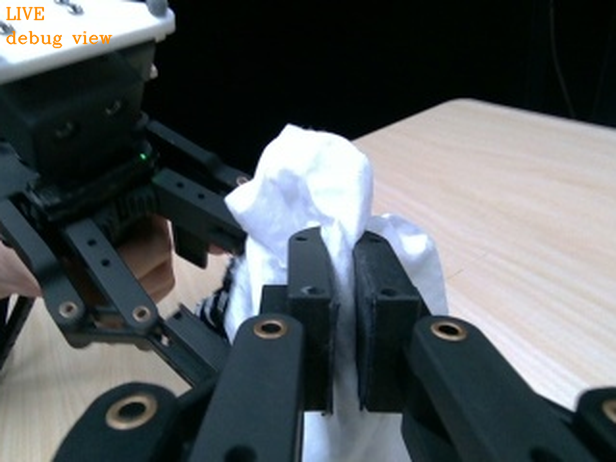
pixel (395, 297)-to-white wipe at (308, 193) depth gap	34 mm
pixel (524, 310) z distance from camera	268 mm
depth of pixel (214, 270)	367 mm
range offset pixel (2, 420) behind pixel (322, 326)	198 mm
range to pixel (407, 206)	393 mm
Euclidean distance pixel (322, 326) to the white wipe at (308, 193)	42 mm
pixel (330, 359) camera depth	77 mm
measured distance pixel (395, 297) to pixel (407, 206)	331 mm
